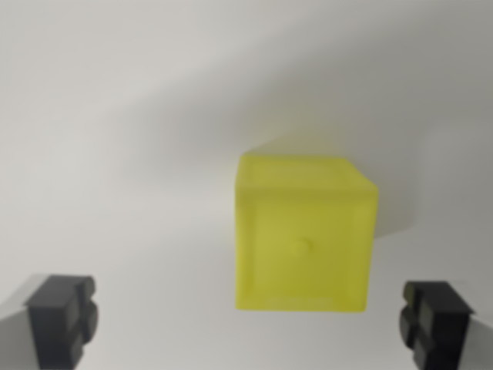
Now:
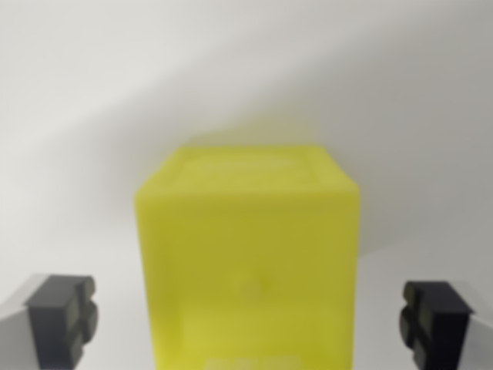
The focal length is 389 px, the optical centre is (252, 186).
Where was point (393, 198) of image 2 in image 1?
[394, 197]
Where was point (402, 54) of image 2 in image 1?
[406, 95]
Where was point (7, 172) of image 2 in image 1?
[116, 165]
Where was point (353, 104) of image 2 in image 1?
[370, 128]
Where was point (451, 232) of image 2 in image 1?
[435, 224]
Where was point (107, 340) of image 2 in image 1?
[175, 294]
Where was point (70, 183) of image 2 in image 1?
[161, 175]
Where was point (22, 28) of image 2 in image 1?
[140, 64]
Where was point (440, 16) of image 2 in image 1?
[434, 71]
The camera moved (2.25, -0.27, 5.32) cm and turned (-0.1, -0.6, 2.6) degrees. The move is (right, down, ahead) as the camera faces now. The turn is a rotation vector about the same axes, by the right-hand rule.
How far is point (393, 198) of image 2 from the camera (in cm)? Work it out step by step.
In image 1: (394, 197)
Lens distortion: small
Without the rotation = (394, 197) rotated by (0.1, 0.6, -2.6) degrees = (399, 190)
Disparity in y = 190 - 198 = -8 px, too small to triangulate
Depth ≈ 14.3 cm
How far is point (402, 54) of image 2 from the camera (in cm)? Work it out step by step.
In image 1: (406, 95)
Lens distortion: small
Without the rotation = (406, 95) rotated by (0.1, 0.6, -2.6) degrees = (406, 87)
Disparity in y = 87 - 54 = 33 px
Pixels from centre = 87 - 186 = -99 px
Depth = (focal length * move down - pixels from centre * move ahead) / disparity = (389 * (-0.27) - (-99) * 5.32) / 33 = (-105.03 - (-526.68)) / 33 = 421.65 / 33 = 12.8 cm
